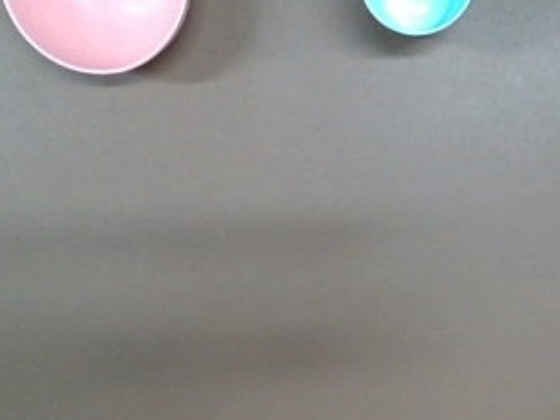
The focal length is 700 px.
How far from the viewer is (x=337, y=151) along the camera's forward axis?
56.1cm

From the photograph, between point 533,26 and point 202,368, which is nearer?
point 533,26

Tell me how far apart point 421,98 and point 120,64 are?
0.735ft

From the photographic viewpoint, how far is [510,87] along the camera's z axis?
530 millimetres

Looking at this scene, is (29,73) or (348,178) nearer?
(348,178)

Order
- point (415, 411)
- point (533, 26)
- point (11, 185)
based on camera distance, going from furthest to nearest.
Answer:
point (11, 185)
point (415, 411)
point (533, 26)

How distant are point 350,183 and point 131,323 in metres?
0.221

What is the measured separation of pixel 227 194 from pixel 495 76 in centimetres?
23.1

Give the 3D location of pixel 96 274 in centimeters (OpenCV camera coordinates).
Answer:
(-15.0, 5.5, 61.2)

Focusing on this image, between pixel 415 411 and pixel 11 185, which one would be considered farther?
pixel 11 185

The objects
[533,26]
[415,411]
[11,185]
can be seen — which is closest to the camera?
[533,26]

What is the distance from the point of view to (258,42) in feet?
1.847

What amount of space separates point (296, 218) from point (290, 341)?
104 mm

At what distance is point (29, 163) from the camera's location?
61.0 cm

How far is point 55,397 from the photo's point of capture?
633 millimetres

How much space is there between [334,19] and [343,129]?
0.083 m

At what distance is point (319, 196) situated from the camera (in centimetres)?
56.7

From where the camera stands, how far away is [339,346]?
22.79 inches

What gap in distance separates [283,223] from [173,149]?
106 mm

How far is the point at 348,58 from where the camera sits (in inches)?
21.70

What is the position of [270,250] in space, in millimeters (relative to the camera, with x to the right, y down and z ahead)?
(-6, 34, 580)

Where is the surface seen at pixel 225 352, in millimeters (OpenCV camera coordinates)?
(-45, 120, 599)

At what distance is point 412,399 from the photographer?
57.2cm
